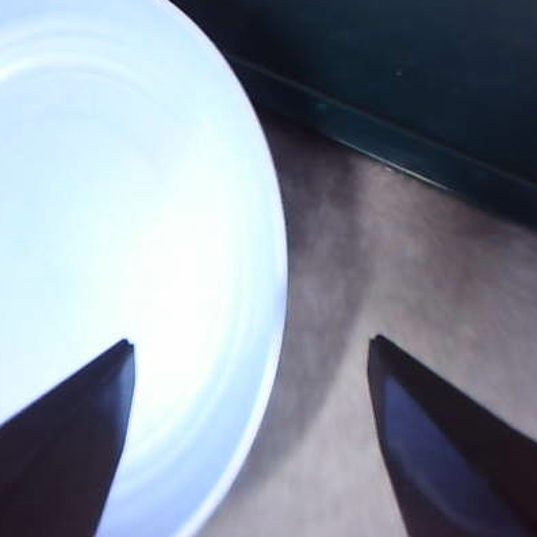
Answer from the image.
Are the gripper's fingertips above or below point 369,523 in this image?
Above.

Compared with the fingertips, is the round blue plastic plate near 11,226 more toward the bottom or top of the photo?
Top.

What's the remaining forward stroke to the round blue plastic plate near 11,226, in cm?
Approx. 10.6 cm.

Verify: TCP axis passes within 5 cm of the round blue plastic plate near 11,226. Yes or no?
No.

